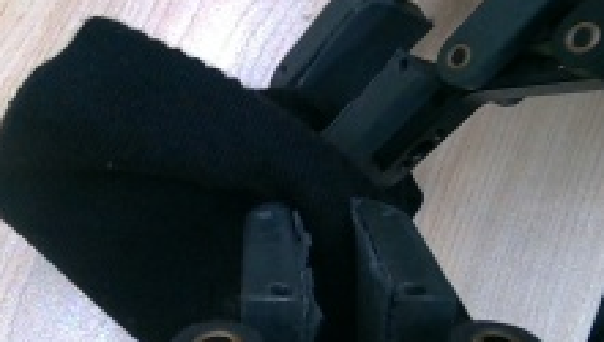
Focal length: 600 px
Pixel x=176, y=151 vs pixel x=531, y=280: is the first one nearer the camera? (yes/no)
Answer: Yes.
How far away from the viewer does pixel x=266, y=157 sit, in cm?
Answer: About 9.0 centimetres.
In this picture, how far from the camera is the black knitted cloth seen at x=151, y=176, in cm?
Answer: About 9.0 centimetres.
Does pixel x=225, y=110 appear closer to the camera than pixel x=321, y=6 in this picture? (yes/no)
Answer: Yes.
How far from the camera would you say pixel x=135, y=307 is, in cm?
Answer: About 9.7 centimetres.
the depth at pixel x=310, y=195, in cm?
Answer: About 9.3 centimetres.
